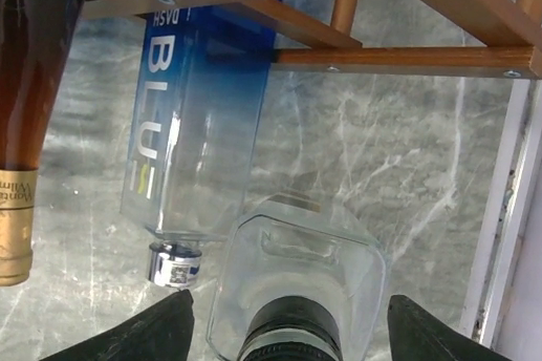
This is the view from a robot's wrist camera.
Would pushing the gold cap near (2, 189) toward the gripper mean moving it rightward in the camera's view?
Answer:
Yes
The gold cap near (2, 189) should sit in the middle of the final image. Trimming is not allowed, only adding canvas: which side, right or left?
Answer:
Left
